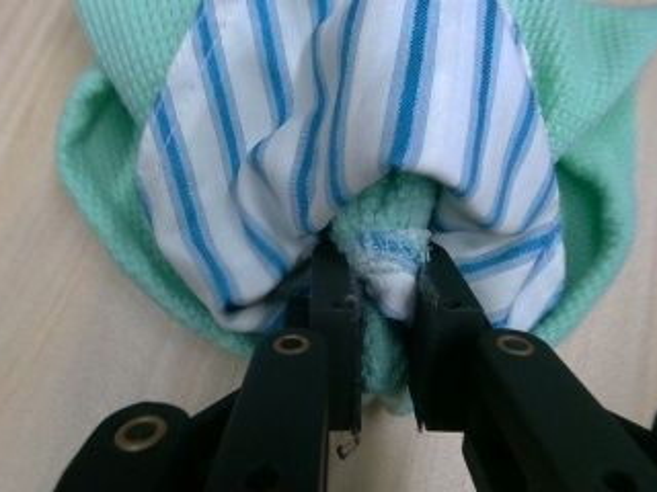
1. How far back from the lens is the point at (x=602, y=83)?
Roughly 10.7cm.
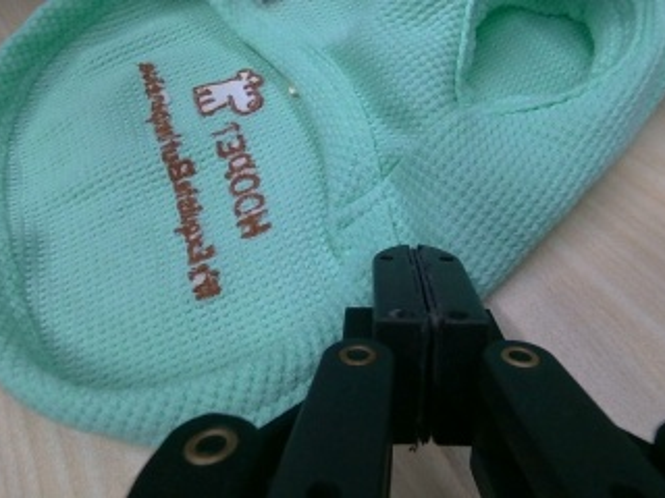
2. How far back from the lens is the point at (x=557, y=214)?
Roughly 9.6cm.
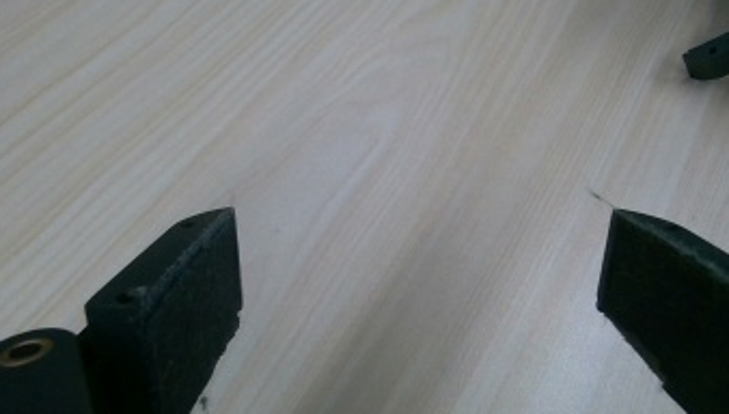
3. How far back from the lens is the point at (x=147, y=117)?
Roughly 21.0cm.
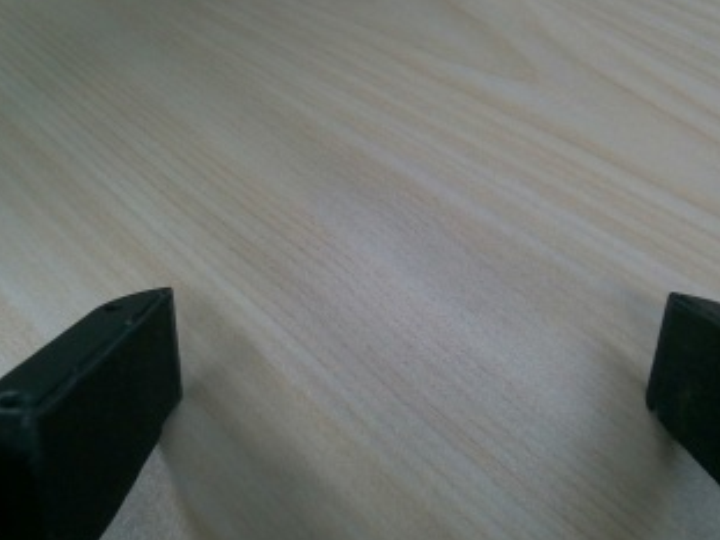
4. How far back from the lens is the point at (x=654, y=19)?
Roughly 14.8cm.
